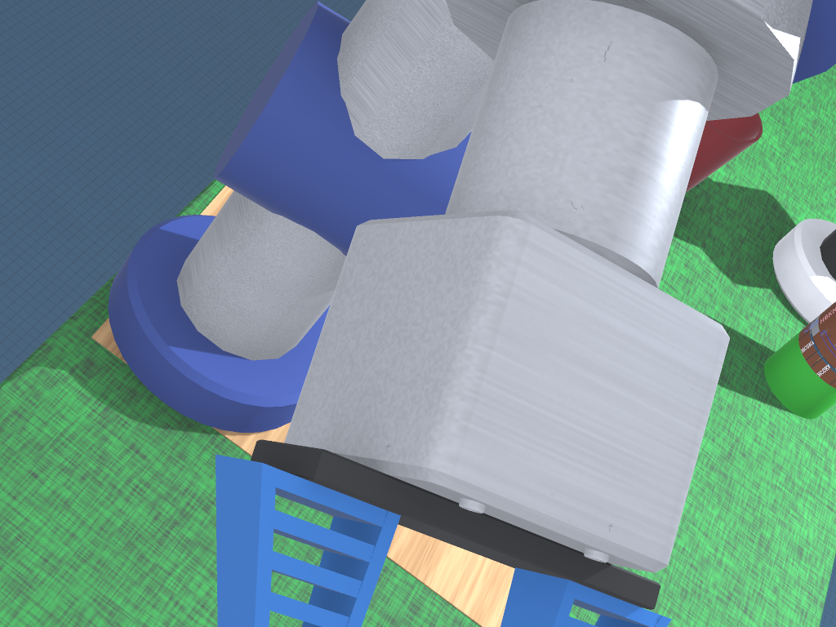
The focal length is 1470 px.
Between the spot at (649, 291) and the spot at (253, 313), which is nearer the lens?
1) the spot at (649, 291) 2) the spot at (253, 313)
1
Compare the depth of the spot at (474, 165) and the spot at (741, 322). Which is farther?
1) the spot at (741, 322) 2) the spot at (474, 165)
1
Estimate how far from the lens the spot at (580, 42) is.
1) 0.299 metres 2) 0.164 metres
1
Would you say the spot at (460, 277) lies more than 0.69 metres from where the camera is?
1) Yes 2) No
2
